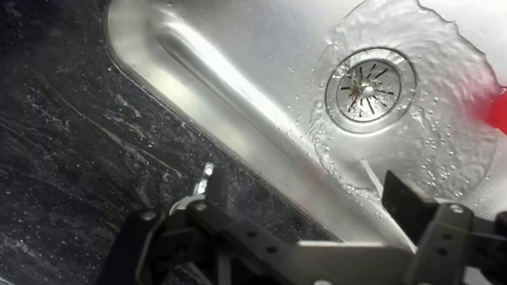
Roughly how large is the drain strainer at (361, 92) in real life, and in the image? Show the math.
Physical span ≈ 11.1 cm
Opposite edges: (325, 99), (415, 82)
Span in pixels = √((415 - 325)² + (99 - 82)²) = 92 px
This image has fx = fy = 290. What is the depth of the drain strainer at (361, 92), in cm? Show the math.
Distance from the camera = focal length × physical span / span in pixels = 290 × 11.1 / 92 = 35.0 cm
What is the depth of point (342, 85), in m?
0.365
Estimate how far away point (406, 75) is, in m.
0.357
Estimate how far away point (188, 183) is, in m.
0.267
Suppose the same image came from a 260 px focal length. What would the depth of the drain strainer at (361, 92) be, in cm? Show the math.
Distance from the camera = focal length × physical span / span in pixels = 260 × 11.1 / 92 = 31.4 cm
